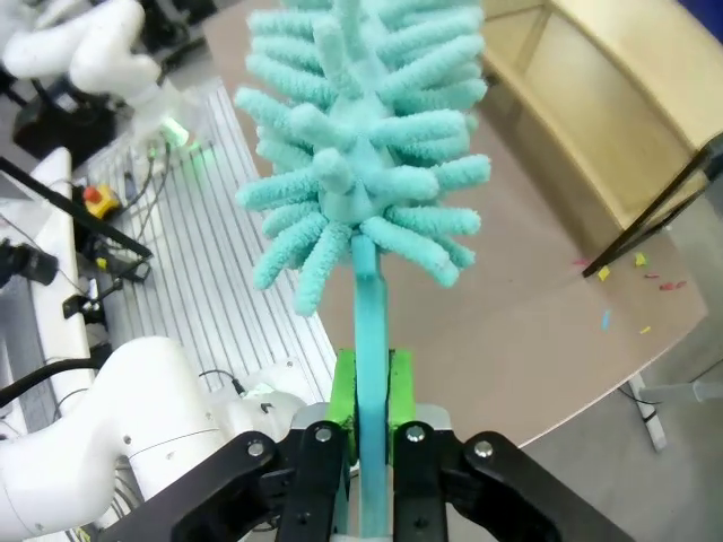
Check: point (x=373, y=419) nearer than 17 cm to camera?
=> Yes.
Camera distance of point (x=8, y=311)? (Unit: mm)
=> Point (x=8, y=311) has a depth from the camera of 771 mm.
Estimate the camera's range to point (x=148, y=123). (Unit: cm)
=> Along the camera's viewing axis, point (x=148, y=123) is 85.6 cm out.
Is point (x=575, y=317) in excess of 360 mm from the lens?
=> Yes.
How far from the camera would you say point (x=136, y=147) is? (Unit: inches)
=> In this image, the depth of point (x=136, y=147) is roughly 35.1 in.
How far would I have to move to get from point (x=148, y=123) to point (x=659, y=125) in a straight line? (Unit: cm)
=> A string stretched from point (x=148, y=123) to point (x=659, y=125) would measure 104.3 cm.
